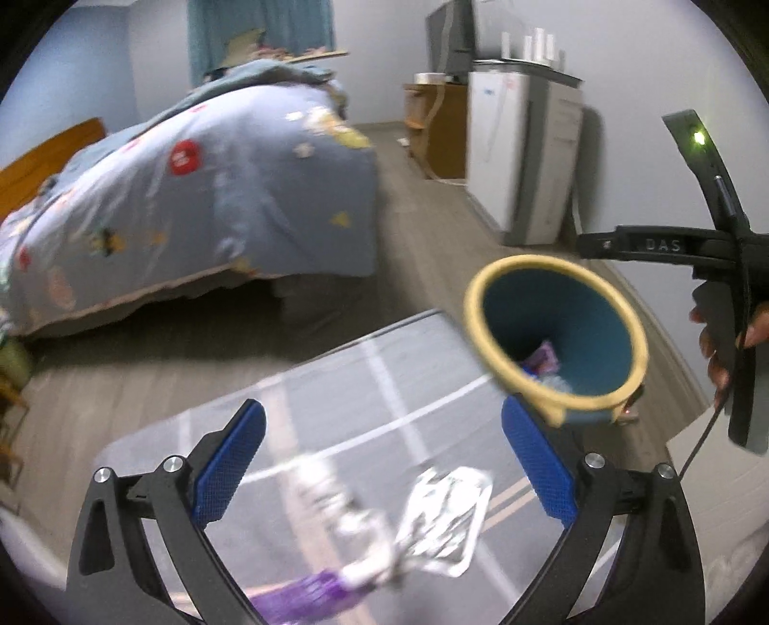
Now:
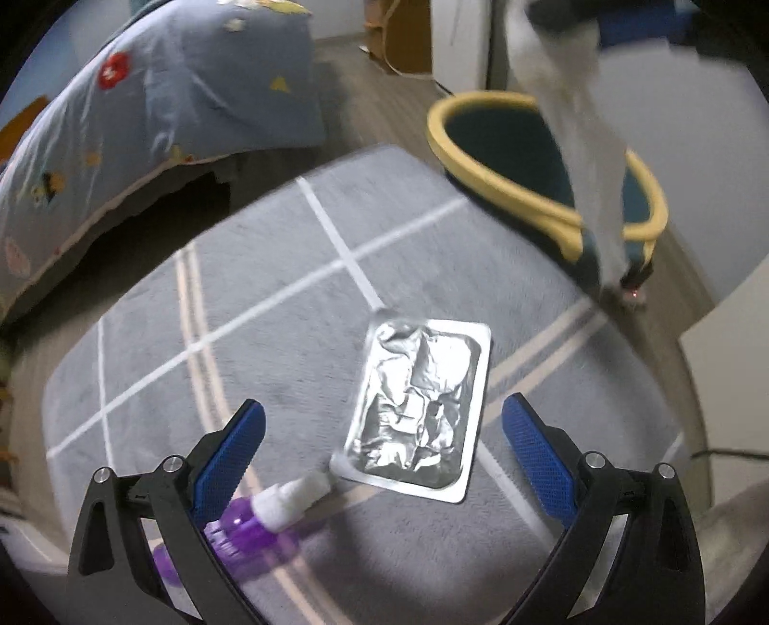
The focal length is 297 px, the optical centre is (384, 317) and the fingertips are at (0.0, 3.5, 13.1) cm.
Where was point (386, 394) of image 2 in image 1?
[424, 515]
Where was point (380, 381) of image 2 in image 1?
[421, 507]
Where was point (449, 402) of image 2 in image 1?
[463, 519]
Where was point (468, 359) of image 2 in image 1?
[477, 494]
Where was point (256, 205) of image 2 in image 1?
[330, 357]
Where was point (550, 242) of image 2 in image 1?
[539, 416]
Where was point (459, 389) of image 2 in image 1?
[470, 511]
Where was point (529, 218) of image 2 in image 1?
[527, 398]
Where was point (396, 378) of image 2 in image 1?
[431, 506]
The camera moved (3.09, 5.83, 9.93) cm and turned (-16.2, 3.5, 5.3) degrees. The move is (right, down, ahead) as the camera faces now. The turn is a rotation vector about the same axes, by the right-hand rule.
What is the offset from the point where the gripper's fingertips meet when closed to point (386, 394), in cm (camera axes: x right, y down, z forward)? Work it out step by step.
Same point in image 1: (424, 515)
Lens distortion: too large to triangulate
Depth by eye ≈ 14.8 cm
Right of the camera = (x − centre x) × depth ÷ focal length = (386 − 384) × 14.8 ÷ 297 = 0.1 cm
Down from the camera = (y − centre y) × depth ÷ focal length = (394 − 317) × 14.8 ÷ 297 = 3.8 cm
From the fingertips = (right, down, depth) − fingertips = (0.1, 3.8, 14.8) − (0.0, 3.5, 13.1) = (0.1, 0.3, 1.7) cm
Between the fingers? no
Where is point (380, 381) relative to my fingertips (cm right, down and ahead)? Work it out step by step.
Same point in image 1: (421, 507)
Lens distortion: too large to triangulate
Depth by eye ≈ 15.2 cm
Right of the camera = (x − centre x) × depth ÷ focal length = (380 − 384) × 15.2 ÷ 297 = -0.2 cm
Down from the camera = (y − centre y) × depth ÷ focal length = (381 − 317) × 15.2 ÷ 297 = 3.3 cm
From the fingertips = (right, down, depth) − fingertips = (-0.2, 3.3, 15.2) − (0.0, 3.5, 13.1) = (-0.2, -0.2, 2.1) cm
Between the fingers? no
